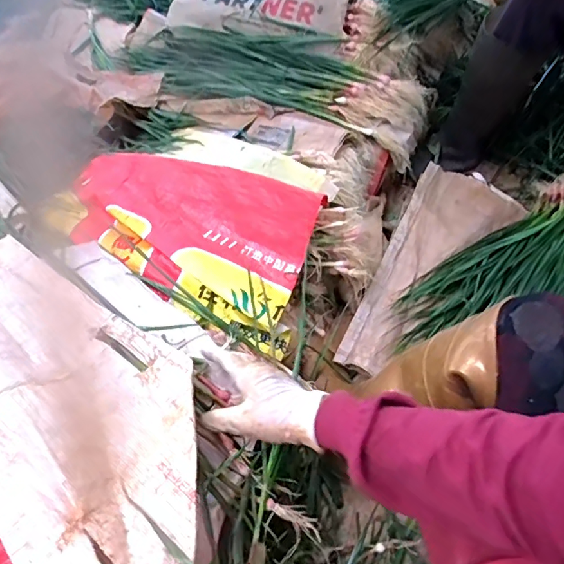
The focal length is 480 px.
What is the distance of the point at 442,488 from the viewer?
382 millimetres

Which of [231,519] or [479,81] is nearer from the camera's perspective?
[231,519]

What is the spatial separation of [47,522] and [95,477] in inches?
1.83

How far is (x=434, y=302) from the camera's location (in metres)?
0.861

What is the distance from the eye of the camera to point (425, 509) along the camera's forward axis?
16.32 inches

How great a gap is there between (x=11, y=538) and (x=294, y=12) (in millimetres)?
998

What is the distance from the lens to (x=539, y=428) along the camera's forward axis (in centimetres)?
35.3

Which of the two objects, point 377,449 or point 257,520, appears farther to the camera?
point 257,520

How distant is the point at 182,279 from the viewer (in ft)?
2.345

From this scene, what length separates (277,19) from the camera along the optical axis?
39.33 inches

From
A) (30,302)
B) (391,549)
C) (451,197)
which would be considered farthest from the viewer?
(451,197)

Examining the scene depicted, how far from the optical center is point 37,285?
1.867 feet

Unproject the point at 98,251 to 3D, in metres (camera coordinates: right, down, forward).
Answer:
(-0.262, -0.044, 0.689)

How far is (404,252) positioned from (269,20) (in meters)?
0.559

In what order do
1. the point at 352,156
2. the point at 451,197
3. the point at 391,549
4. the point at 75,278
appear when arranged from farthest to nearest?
the point at 451,197 > the point at 352,156 > the point at 391,549 > the point at 75,278

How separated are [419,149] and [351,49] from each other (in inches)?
11.53

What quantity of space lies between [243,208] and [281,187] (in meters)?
0.077

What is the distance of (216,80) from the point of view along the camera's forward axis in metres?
1.006

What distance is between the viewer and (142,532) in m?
0.392

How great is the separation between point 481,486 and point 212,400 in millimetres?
303

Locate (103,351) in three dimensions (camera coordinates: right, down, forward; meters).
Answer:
(-0.195, 0.076, 0.527)

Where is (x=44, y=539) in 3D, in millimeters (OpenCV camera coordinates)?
(-187, 202, 379)

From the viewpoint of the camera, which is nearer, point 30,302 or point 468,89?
point 30,302
